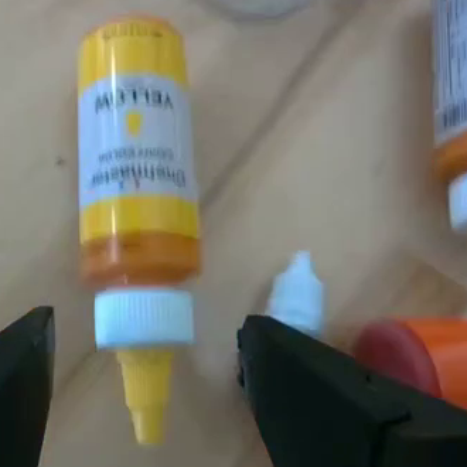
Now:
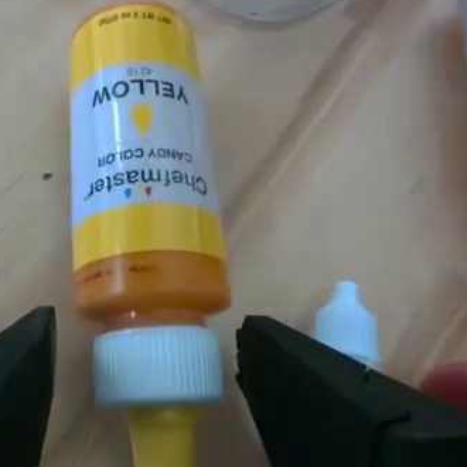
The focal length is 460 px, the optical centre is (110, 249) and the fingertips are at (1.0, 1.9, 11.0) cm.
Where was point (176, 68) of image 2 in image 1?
[165, 77]
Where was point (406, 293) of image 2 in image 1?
[355, 262]
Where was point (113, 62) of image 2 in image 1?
[113, 74]
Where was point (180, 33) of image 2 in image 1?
[170, 45]
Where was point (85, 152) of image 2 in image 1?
[89, 148]
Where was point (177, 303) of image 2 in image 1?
[159, 272]
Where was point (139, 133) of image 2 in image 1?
[131, 136]
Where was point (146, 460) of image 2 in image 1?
[133, 385]
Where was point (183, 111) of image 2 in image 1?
[168, 115]
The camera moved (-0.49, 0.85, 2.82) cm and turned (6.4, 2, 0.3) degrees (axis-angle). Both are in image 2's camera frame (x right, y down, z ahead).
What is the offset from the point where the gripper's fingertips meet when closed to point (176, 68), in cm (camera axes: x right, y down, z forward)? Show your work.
In image 1: (165, 77)
Lens distortion: small
With the camera's turn undone = (165, 77) rotated by (-6.4, -2, -0.3) degrees = (146, 134)
Disparity in y = 134 - 68 = 66 px
Pixels from centre = 134 - 249 = -115 px
Depth = (focal length * move down - pixels from centre * move ahead) / disparity = (460 * 0.85 - (-115) * 2.82) / 66 = (391 - (-324.3)) / 66 = 715.3 / 66 = 10.8 cm
Right of the camera = (x - centre x) * depth / focal length = (176 - 110) * 10.8 / 460 = 1.5 cm
Down from the camera = (y - centre y) * depth / focal length = (68 - 249) * 10.8 / 460 = -4.2 cm
Offset = (right, down, depth) - fingertips = (1.5, -4.2, 10.8) - (1.0, 1.9, 11.0) = (0.5, -6.1, -0.2) cm
Between the fingers? no
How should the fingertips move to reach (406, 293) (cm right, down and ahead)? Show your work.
In image 1: (355, 262)
Lens distortion: small
With the camera's turn undone = (355, 262) rotated by (-6.4, -2, -0.3) degrees = (337, 312)
Disparity in x = 337 - 406 = -69 px
Pixels from centre = 337 - 110 = 227 px
Depth = (focal length * move right - pixels from centre * move ahead) / disparity = (460 * (-0.49) - 227 * 2.82) / (-69) = (-225.4 - 640.14) / (-69) = -865.54 / (-69) = 12.5 cm
Right of the camera: about 8.2 cm
Down from the camera: about 1.2 cm
Offset = (right, down, depth) - fingertips = (8.2, 1.2, 12.5) - (1.0, 1.9, 11.0) = (7.2, -0.7, 1.5) cm
Between the fingers? no
